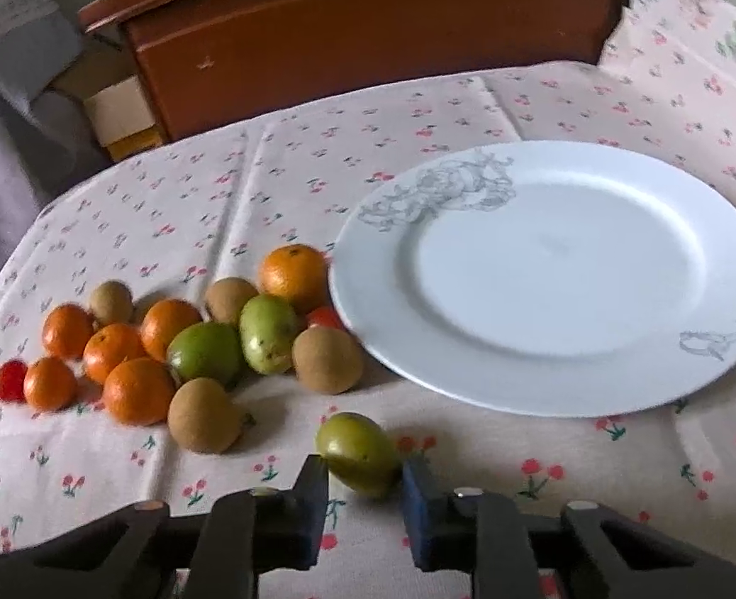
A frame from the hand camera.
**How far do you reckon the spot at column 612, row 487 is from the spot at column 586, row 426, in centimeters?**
2.5 cm

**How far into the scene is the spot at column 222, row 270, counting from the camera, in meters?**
0.297 m

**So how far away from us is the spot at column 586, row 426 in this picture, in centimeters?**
16.8 cm

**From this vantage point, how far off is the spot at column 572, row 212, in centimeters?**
26.1 cm

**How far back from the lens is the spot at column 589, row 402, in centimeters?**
16.3 cm

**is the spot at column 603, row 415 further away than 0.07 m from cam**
yes

